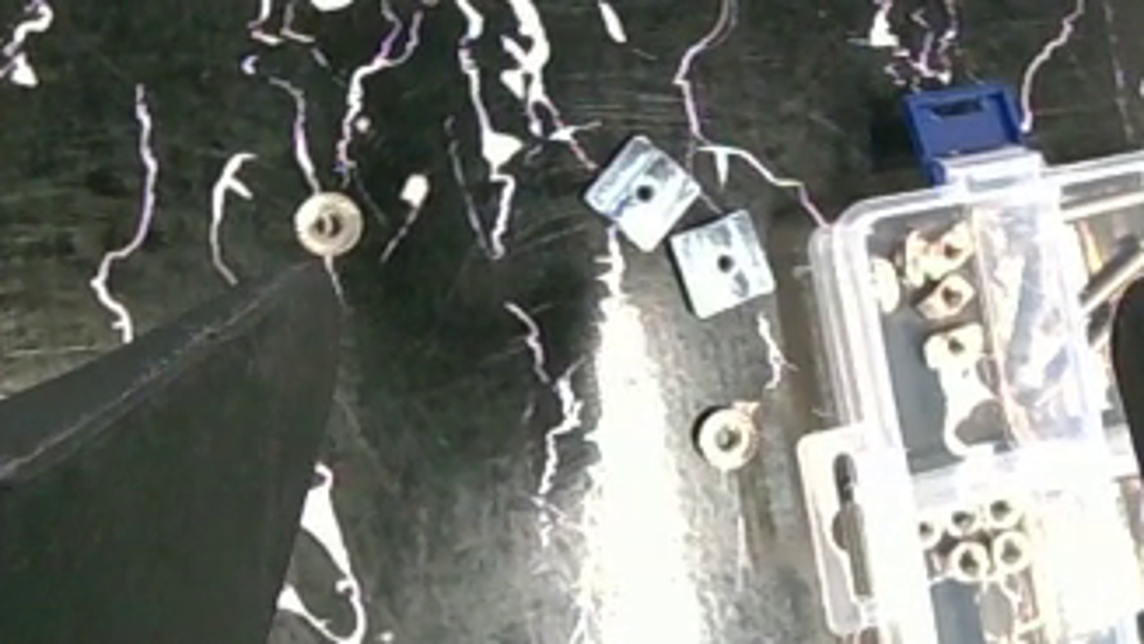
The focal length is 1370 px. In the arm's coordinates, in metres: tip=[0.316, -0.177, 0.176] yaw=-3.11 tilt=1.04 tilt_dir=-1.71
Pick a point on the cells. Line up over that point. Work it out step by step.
Cells: at (967, 337)
Spot straight below the gripper: (525, 328)
Gap right in the picture ≈ 0.107 m
Gap up in the picture ≈ 0.000 m
Picture right, in the arm's axes = (cos(yaw), sin(yaw)) = (cos(-3.11), sin(-3.11)) = (-1.000, -0.032)
Picture up, in the arm's axes = (-sin(yaw), cos(yaw)) = (0.032, -1.000)
Move = gap right * picture right + gap up * picture up = 0.107 * (-1.000, -0.032) + 0.000 * (0.032, -1.000) = (-0.107, -0.003) m
Target = tip + move = (0.316, -0.177) + (-0.107, -0.003) = (0.209, -0.180) m
Length of the move = sqrt((-0.107)^2 + (-0.003)^2) = 0.107 m
Lined up already (within 0.02 m)? 0.107 >= 0.02, so no
